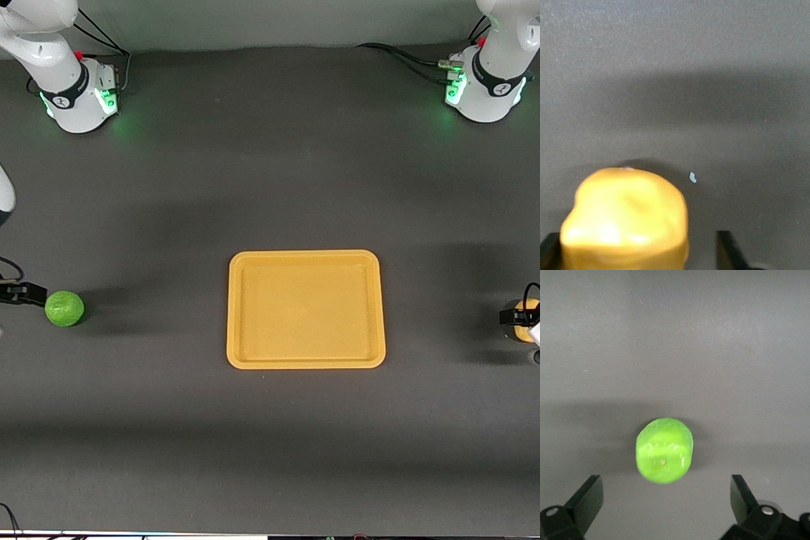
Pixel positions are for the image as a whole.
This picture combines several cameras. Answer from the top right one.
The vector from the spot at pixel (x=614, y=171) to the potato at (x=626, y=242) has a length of 3.5 cm.
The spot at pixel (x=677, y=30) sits 14.7 cm from the camera.
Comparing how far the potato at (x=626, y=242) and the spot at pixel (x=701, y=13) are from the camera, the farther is the spot at pixel (x=701, y=13).
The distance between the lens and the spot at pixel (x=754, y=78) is 15.4 cm.
